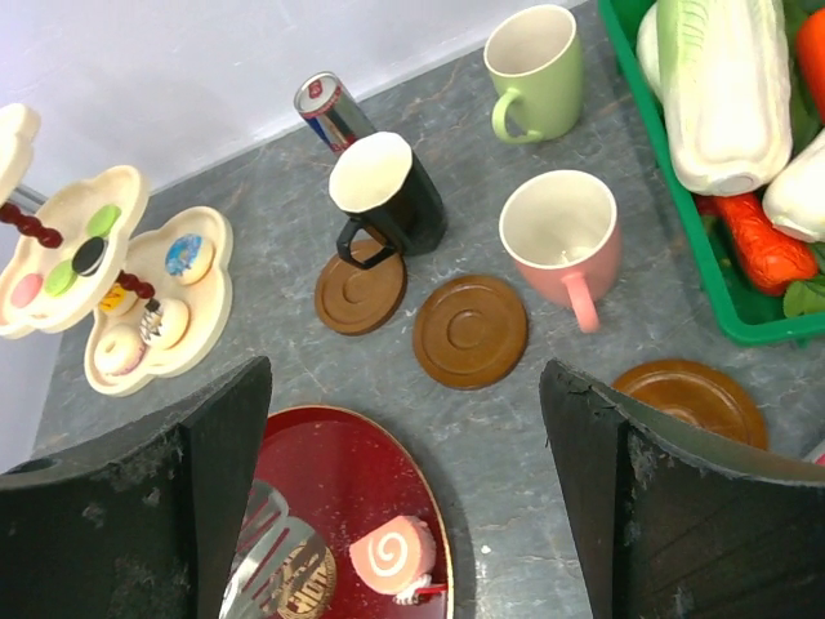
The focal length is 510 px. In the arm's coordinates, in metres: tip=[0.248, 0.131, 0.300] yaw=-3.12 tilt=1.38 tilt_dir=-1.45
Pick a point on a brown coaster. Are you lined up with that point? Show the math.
Brown coaster: pixel (471, 323)
Spot straight below the gripper: (575, 486)
Offset right in the picture ≈ -0.070 m
Offset up in the picture ≈ 0.149 m
Picture right, in the arm's axes = (cos(yaw), sin(yaw)) = (cos(-3.12), sin(-3.12)) = (-1.000, -0.022)
Picture up, in the arm's axes = (-sin(yaw), cos(yaw)) = (0.022, -1.000)
Move = offset right × picture right + offset up × picture up = -0.070 × (-1.000, -0.022) + 0.149 × (0.022, -1.000) = (0.073, -0.147) m
Goal = tip + move = (0.248, 0.131) + (0.073, -0.147) = (0.321, -0.016) m
Distance to move = √(0.073² + (-0.147)²) = 0.164 m
Lined up (within 0.02 m)? 0.164 ≥ 0.02, so no
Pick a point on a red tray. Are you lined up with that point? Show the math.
Red tray: pixel (344, 476)
Spot straight below the gripper: (575, 486)
Offset right in the picture ≈ -0.204 m
Offset up in the picture ≈ 0.022 m
Picture right, in the arm's axes = (cos(yaw), sin(yaw)) = (cos(-3.12), sin(-3.12)) = (-1.000, -0.022)
Picture up, in the arm's axes = (-sin(yaw), cos(yaw)) = (0.022, -1.000)
Move = offset right × picture right + offset up × picture up = -0.204 × (-1.000, -0.022) + 0.022 × (0.022, -1.000) = (0.204, -0.018) m
Goal = tip + move = (0.248, 0.131) + (0.204, -0.018) = (0.452, 0.113) m
Distance to move = √(0.204² + (-0.018)²) = 0.205 m
Lined up (within 0.02 m)? 0.205 ≥ 0.02, so no
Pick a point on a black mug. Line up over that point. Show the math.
Black mug: pixel (382, 187)
Spot straight below the gripper: (575, 486)
Offset right in the picture ≈ -0.105 m
Offset up in the picture ≈ 0.240 m
Picture right, in the arm's axes = (cos(yaw), sin(yaw)) = (cos(-3.12), sin(-3.12)) = (-1.000, -0.022)
Picture up, in the arm's axes = (-sin(yaw), cos(yaw)) = (0.022, -1.000)
Move = offset right × picture right + offset up × picture up = -0.105 × (-1.000, -0.022) + 0.240 × (0.022, -1.000) = (0.110, -0.238) m
Goal = tip + move = (0.248, 0.131) + (0.110, -0.238) = (0.358, -0.107) m
Distance to move = √(0.110² + (-0.238)²) = 0.262 m
Already lined up (within 0.02 m)? 0.262 ≥ 0.02, so no
